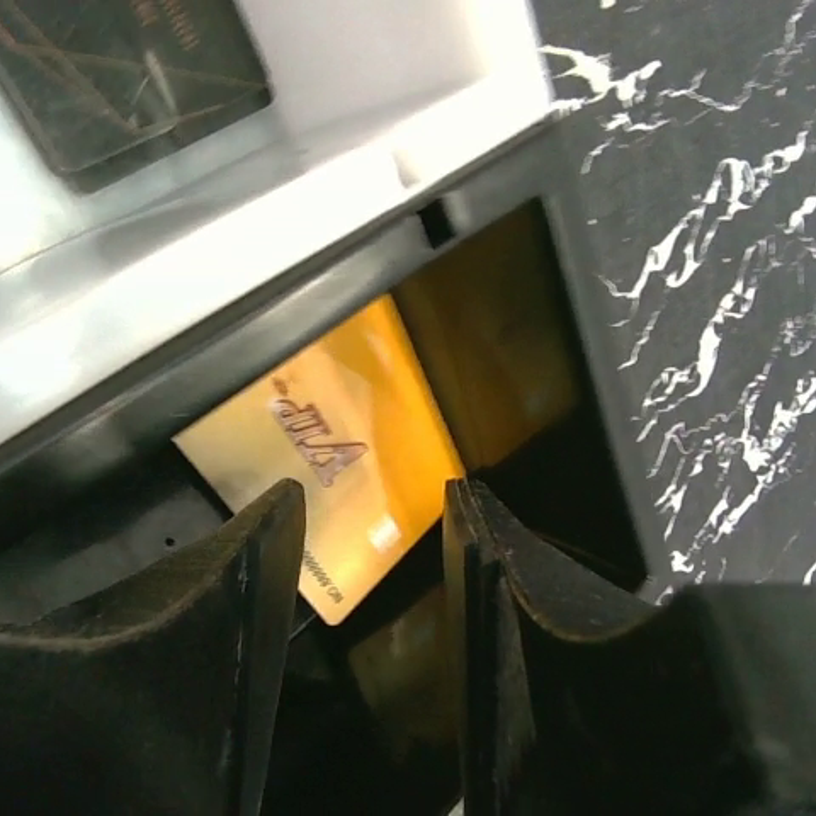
Prompt: Distance of the gold-orange credit card at (345,420) from the gripper fingertips in centimetres? No need to be exact.
Response: 3 cm

